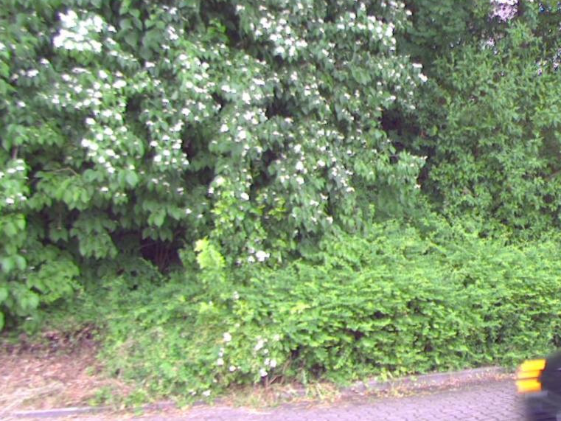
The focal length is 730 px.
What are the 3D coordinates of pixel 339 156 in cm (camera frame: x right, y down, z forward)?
(62, -54, 759)

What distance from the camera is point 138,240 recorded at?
764 centimetres

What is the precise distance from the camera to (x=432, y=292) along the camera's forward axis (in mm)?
7029

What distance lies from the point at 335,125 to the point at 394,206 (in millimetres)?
1358

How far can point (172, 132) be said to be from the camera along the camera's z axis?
636 centimetres

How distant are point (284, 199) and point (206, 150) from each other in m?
0.85

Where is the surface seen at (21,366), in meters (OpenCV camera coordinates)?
(-2.16, 1.27, 6.40)

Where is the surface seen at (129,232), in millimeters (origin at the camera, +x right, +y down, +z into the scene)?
(-1563, 229, 7925)

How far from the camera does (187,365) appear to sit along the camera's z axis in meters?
6.38

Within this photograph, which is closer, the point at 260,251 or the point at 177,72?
the point at 177,72

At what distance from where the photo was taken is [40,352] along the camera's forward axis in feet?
21.7

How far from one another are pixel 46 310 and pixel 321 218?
2.68m

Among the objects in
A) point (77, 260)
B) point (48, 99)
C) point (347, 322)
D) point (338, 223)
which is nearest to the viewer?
point (48, 99)

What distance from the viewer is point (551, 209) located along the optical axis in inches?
341

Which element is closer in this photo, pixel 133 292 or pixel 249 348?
pixel 249 348

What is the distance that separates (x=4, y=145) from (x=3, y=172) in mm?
332

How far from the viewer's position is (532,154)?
836cm

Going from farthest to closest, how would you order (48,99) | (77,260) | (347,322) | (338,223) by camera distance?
(338,223), (77,260), (347,322), (48,99)

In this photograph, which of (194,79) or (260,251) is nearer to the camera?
(194,79)

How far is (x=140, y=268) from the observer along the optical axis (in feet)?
24.3

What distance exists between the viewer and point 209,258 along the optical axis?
7.23 meters

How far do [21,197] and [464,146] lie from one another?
5127 millimetres

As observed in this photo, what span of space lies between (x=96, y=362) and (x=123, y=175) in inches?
64.5
